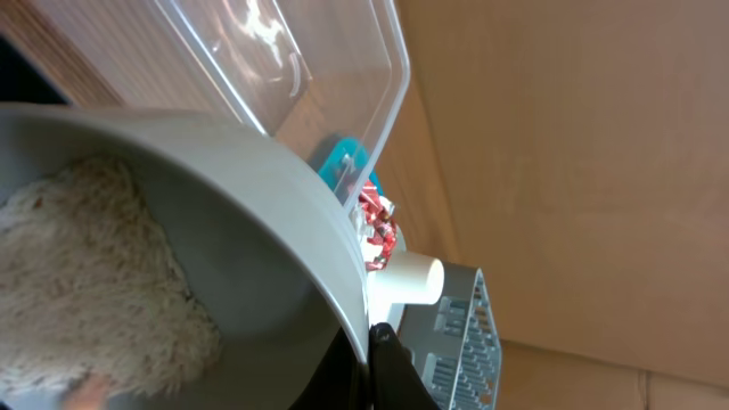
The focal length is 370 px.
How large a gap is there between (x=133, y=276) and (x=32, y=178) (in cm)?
3.8

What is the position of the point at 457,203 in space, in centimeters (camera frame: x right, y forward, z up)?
(19.8, 80.1, 0.6)

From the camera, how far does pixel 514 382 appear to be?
115.5cm

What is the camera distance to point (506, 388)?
3.780 feet

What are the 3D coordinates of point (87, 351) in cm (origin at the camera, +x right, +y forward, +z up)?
(-8.5, 11.1, -4.4)

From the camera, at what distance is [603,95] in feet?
1.703

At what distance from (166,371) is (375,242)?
0.299 m

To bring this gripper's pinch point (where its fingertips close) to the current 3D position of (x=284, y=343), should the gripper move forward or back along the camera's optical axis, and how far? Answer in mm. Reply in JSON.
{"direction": "forward", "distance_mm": 29}

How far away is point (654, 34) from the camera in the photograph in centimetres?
44.4

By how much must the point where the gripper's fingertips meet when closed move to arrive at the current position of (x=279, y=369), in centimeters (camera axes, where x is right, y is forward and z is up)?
(-2.8, 2.9, -2.1)

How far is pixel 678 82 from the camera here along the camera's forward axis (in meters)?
0.474

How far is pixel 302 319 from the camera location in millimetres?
121

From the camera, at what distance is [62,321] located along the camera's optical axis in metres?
0.108

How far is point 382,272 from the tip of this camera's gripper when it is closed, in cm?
37.5

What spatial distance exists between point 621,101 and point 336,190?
48.0 cm

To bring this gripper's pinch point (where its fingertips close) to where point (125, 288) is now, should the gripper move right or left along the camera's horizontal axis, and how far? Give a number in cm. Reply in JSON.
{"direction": "left", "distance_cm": 7.5}

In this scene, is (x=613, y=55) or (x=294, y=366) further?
(x=613, y=55)

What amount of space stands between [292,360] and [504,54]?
21.03 inches

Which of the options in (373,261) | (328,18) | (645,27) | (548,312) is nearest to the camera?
(328,18)

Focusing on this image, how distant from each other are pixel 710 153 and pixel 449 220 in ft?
1.447

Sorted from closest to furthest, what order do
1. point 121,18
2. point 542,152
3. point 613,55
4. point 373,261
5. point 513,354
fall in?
point 121,18
point 373,261
point 613,55
point 542,152
point 513,354

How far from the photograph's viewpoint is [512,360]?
3.916ft

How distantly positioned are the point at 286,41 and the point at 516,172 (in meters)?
0.502

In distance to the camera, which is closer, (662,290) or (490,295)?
(662,290)

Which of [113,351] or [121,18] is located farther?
[121,18]

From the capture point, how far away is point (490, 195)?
74.8 centimetres

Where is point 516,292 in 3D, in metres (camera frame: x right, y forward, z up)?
(0.403, 0.984, -0.230)
